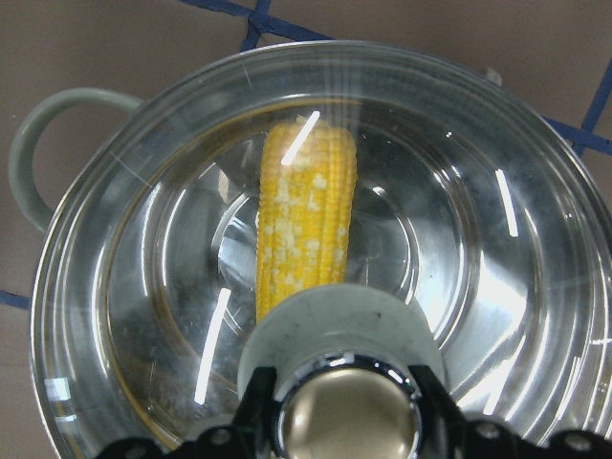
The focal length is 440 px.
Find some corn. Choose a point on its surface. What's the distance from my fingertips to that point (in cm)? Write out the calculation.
Where the fingertips would meet: pixel (341, 392), depth ≈ 16.0 cm
Corn: pixel (309, 185), depth ≈ 22.4 cm
Ahead = object depth - fingertip depth = 22.4 - 16.0 = 6.4 cm
Right of the fingertips ≈ -1.2 cm
Down from the fingertips ≈ -8.1 cm
Total distance = √(ahead² + right² + down²) = √(6.4² + (-1.2)² + (-8.1)²) = 10.4 cm
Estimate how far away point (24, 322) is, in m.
0.327
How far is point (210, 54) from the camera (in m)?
0.289
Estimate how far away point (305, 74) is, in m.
0.188
